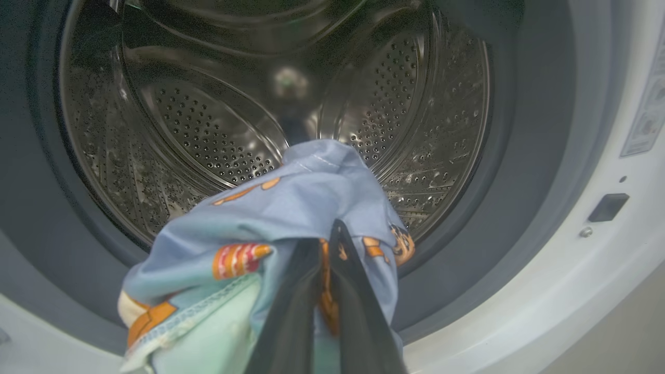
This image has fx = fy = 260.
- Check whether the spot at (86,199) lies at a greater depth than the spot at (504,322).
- nope
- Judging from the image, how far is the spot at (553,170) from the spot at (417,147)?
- ~12 in
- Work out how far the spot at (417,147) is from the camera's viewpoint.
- ~18 in
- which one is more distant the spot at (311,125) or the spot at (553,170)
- the spot at (311,125)
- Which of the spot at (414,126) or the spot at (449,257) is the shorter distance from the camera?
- the spot at (449,257)
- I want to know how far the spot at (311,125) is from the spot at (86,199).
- ~12 in
